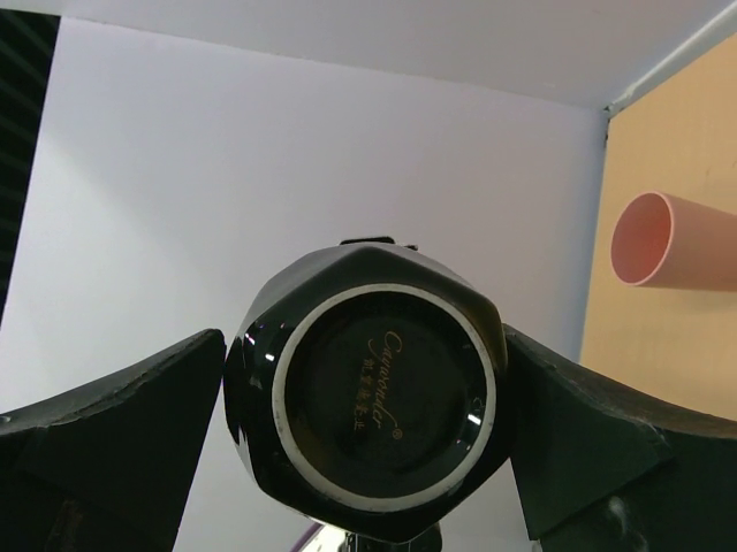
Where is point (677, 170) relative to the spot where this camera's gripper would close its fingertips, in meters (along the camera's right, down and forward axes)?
(0.384, -0.153, 0.406)

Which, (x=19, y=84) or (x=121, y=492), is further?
(x=19, y=84)

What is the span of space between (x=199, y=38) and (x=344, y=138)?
0.287 m

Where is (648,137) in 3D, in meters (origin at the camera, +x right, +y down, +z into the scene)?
(0.385, -0.197, 0.624)

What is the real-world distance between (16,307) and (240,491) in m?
0.453

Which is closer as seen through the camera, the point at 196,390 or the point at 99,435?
the point at 99,435

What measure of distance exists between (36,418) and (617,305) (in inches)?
27.04

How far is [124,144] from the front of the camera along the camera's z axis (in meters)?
0.722

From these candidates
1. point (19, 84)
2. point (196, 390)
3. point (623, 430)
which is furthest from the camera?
point (19, 84)

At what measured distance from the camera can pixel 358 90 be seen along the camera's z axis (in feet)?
2.435

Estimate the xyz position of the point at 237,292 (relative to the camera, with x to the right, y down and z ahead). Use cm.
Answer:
(-21.0, 2.1, 71.6)

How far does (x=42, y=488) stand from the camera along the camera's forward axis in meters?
0.071

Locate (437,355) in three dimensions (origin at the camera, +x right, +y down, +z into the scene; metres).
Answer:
(0.015, 0.018, 0.106)

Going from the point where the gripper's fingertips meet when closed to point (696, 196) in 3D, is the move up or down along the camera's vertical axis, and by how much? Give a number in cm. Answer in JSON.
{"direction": "up", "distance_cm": 11.5}

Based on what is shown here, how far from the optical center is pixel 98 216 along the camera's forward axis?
714 millimetres

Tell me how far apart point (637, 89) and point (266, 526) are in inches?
34.41

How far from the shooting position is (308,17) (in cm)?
64.3

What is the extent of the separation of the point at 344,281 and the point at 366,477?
0.044m

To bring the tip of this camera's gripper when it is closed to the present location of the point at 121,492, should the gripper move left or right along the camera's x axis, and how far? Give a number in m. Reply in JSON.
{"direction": "left", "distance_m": 0.046}

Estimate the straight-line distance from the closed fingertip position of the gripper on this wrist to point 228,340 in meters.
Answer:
0.605

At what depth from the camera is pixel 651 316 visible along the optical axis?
1.839 feet

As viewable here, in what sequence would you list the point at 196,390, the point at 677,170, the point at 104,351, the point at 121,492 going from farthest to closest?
the point at 104,351 → the point at 677,170 → the point at 196,390 → the point at 121,492

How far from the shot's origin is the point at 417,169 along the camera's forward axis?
2.426ft

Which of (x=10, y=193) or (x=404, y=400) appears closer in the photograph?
(x=404, y=400)

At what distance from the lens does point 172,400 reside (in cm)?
11.5

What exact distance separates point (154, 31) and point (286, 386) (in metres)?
0.833

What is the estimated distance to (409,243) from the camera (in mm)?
732
